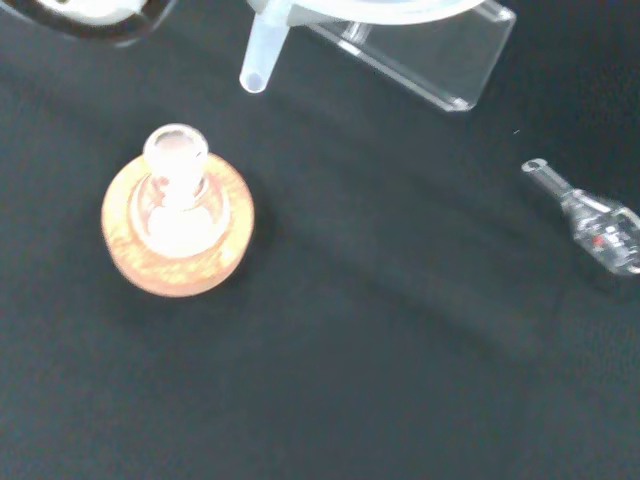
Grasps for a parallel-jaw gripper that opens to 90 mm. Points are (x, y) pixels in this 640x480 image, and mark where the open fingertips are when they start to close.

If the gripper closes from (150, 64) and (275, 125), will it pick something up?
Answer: No

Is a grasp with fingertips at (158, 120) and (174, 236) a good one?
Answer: Yes

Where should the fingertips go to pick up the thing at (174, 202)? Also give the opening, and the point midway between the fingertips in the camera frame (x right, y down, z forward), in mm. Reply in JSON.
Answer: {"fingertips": [[108, 170], [238, 169]], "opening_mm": 61, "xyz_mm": [-72, -35, 301]}

